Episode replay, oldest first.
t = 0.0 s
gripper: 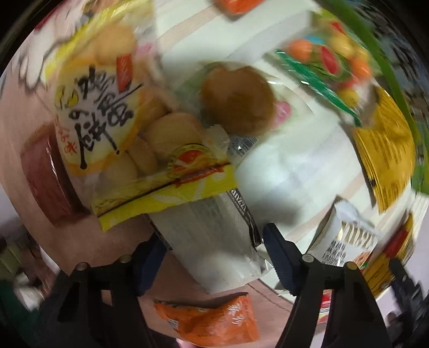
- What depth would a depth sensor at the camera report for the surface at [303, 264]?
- 0.063 m
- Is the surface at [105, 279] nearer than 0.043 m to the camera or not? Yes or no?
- no
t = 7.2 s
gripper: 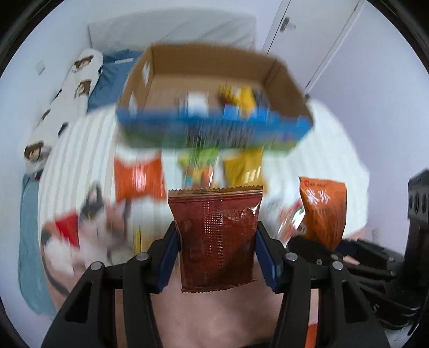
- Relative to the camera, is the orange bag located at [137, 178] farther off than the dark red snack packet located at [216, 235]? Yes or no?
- yes
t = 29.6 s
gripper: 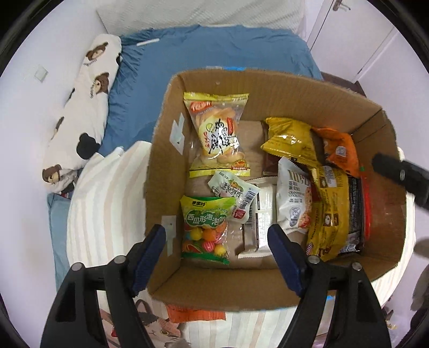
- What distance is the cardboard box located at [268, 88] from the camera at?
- 0.179 m
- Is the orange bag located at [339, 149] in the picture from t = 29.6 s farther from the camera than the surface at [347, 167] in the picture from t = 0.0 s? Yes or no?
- yes
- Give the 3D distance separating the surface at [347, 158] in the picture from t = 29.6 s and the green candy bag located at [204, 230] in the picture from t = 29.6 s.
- 0.224 m
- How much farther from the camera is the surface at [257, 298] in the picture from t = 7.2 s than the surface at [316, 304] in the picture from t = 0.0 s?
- 0.186 m
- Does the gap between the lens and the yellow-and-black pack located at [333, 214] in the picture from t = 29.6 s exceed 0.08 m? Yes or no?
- yes
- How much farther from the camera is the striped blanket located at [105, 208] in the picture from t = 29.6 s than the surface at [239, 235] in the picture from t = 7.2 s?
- 0.117 m
